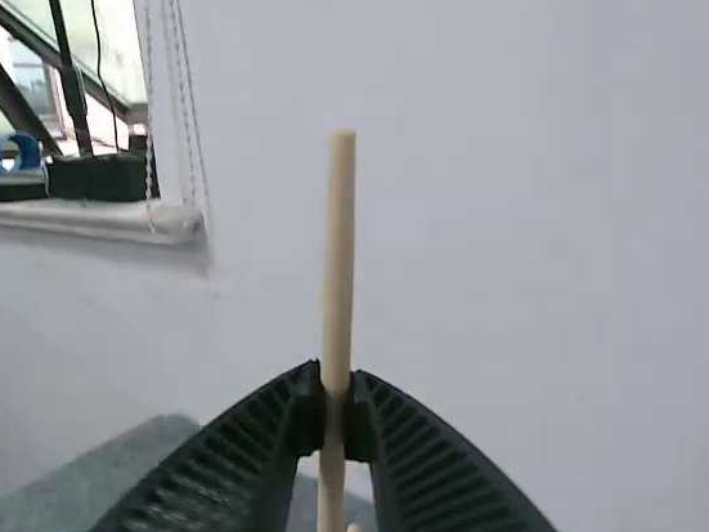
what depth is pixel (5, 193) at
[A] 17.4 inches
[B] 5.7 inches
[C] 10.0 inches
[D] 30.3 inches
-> D
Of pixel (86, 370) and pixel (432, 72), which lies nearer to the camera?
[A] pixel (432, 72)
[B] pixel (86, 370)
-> A
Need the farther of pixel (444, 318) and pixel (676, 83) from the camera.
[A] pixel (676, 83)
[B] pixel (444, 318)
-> B
